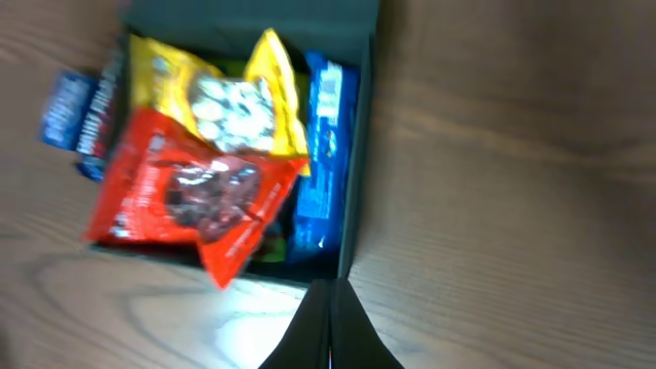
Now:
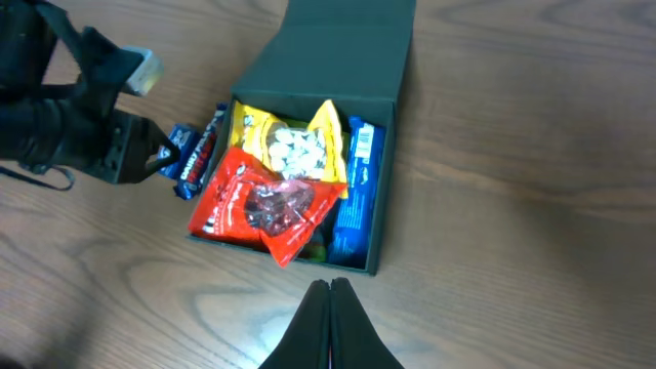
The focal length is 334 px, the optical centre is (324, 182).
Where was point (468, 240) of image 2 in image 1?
[469, 217]
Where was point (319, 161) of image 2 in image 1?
[265, 128]
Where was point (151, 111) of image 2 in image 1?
[27, 48]
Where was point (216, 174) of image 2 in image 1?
[120, 151]
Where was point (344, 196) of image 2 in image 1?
[305, 173]
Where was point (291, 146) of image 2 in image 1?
[224, 103]
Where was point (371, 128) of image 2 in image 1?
[338, 71]
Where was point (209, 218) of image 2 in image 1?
[119, 216]
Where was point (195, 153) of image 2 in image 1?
[91, 113]
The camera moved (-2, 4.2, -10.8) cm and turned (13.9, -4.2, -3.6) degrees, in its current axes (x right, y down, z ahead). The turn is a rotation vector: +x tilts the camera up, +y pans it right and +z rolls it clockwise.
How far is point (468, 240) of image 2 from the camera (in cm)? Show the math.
Same point in image 1: (469, 217)
Lens distortion: small
With the camera's turn undone = (469, 217) rotated by (-13.9, 4.2, 3.6) degrees = (504, 317)
Parallax in y = 317 - 240 = 77 px
Pixels from centre = 317 - 182 = 135 px
Depth = (focal length * move down - pixels from centre * move ahead) / parallax = (334 * 4.2 - 135 * (-10.8)) / 77 = (1402.8 - (-1458)) / 77 = 2860.8 / 77 = 37.2 cm
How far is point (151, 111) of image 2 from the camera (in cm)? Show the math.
Same point in image 1: (27, 48)
Lens distortion: small
With the camera's turn undone = (27, 48) rotated by (-13.9, 4.2, 3.6) degrees = (91, 125)
Parallax in x = 91 - 151 = -60 px
Pixels from centre = 91 - 324 = -233 px
Depth = (focal length * move right - pixels from centre * move ahead) / parallax = (334 * (-2) - (-233) * (-10.8)) / (-60) = (-668 - 2516.4) / (-60) = -3184.4 / (-60) = 53.1 cm
